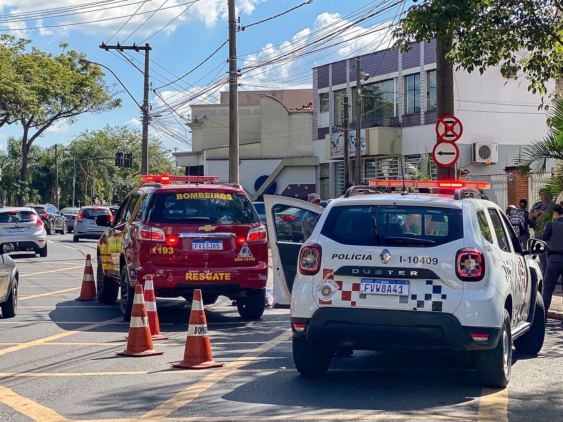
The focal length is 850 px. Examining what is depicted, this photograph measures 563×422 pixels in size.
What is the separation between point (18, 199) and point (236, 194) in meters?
65.4

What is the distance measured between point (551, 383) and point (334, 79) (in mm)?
36376

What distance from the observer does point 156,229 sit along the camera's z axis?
11.0m

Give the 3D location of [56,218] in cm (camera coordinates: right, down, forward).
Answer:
(-1357, 47, 5085)

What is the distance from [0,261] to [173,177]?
9.93 ft

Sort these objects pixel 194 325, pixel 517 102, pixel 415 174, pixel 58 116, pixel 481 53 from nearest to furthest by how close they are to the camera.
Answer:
pixel 194 325 → pixel 481 53 → pixel 415 174 → pixel 517 102 → pixel 58 116

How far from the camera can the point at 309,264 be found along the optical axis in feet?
24.0

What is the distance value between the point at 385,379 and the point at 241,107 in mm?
64416

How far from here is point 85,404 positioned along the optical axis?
655 centimetres

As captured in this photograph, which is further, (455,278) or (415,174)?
(415,174)

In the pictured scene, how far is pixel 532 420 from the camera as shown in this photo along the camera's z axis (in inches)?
243

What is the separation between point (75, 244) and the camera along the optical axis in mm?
35877

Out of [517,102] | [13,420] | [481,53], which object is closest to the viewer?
[13,420]

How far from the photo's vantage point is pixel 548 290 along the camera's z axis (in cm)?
1210

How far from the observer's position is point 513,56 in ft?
44.4

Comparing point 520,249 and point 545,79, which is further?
point 545,79

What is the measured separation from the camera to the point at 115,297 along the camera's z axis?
46.0ft

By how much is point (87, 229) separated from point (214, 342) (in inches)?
1140

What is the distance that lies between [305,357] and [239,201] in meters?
4.40

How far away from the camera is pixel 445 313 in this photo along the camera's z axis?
685cm

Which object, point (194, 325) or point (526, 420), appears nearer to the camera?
point (526, 420)

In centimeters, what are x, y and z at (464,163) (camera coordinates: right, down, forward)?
(785, -205, 3652)

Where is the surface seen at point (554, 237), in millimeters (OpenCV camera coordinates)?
(3726, 368, 11640)
